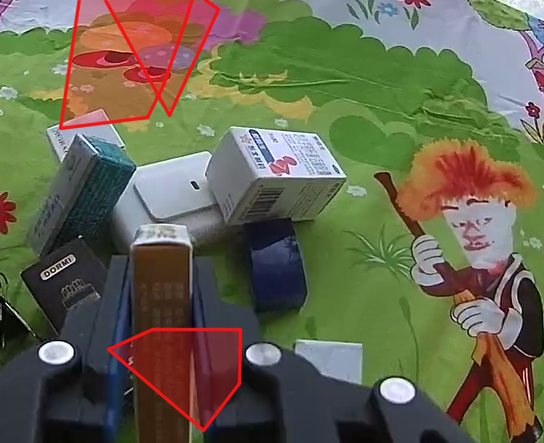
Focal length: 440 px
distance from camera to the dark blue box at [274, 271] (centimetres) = 23.5
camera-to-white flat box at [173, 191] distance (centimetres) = 25.4
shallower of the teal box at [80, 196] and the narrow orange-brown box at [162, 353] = narrow orange-brown box
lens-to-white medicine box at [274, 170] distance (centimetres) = 23.3
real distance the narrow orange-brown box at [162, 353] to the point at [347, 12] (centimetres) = 39.2
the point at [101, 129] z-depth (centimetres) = 25.3
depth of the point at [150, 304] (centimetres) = 9.8
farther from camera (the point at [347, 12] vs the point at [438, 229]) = point at [347, 12]
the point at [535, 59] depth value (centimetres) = 38.8
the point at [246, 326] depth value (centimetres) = 9.2
